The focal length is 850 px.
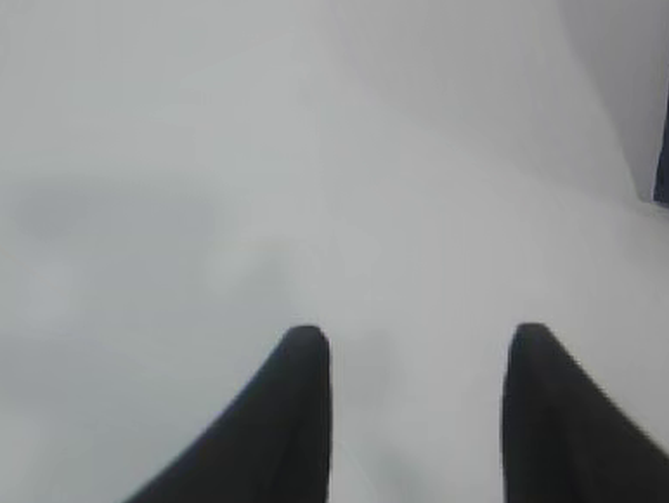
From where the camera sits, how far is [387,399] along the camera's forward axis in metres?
0.376

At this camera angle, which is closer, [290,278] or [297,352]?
[297,352]

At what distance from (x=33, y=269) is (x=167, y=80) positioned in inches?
5.05

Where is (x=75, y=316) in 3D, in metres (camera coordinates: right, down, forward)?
(-0.119, 0.029, 0.414)

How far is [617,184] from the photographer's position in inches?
16.45

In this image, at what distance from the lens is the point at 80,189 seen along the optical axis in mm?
452

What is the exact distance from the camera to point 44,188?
0.454 meters

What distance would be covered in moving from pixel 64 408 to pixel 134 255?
77 millimetres

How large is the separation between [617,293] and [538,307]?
37 millimetres

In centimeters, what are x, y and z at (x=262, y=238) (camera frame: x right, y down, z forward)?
(-3.5, -0.7, 42.5)

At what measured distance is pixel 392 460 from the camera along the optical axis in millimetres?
363

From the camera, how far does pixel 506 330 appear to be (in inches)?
15.18

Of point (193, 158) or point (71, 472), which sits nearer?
point (71, 472)

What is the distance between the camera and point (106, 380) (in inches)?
15.59

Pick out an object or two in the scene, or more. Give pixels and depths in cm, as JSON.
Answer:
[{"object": "white table", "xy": [194, 85], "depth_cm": 48.1}]

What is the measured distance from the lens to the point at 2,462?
15.07 inches
